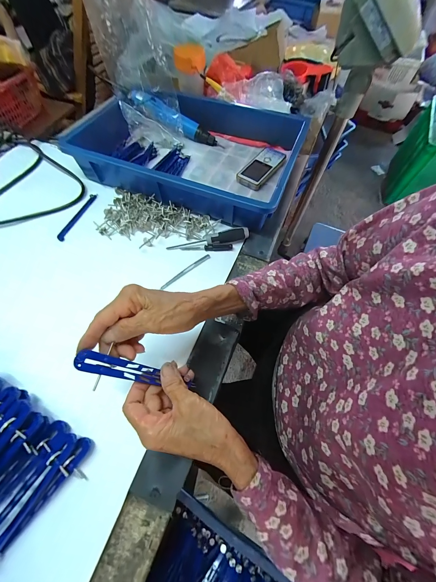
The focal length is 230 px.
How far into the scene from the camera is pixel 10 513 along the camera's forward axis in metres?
0.239

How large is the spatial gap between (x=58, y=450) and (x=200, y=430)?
7.10 inches

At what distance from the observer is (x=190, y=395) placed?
22.0cm

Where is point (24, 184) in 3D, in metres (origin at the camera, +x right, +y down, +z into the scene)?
(-0.463, -0.255, 0.546)

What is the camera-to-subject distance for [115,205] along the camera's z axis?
45.9cm

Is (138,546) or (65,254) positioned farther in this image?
(65,254)

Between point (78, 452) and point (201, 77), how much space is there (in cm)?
76.8

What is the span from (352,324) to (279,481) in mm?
166

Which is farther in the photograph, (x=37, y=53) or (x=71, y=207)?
(x=37, y=53)

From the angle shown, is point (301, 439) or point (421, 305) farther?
point (301, 439)

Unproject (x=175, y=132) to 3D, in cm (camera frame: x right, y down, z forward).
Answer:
(-10.0, -37.5, 54.3)

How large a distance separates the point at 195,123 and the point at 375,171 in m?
1.638

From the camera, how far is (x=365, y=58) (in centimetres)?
47.7

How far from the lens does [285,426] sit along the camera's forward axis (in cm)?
29.3

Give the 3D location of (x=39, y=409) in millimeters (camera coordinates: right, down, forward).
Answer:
(-224, 149, 287)

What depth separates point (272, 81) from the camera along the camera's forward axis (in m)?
0.550

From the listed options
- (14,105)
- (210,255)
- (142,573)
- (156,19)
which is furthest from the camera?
(14,105)

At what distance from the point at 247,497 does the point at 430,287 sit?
226mm

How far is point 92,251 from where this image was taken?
0.429 m

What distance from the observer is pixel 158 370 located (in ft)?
0.828

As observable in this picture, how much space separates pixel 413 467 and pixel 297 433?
0.144 metres

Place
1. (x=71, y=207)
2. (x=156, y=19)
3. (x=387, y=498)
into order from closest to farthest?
(x=387, y=498) → (x=71, y=207) → (x=156, y=19)

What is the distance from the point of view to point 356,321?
234 mm
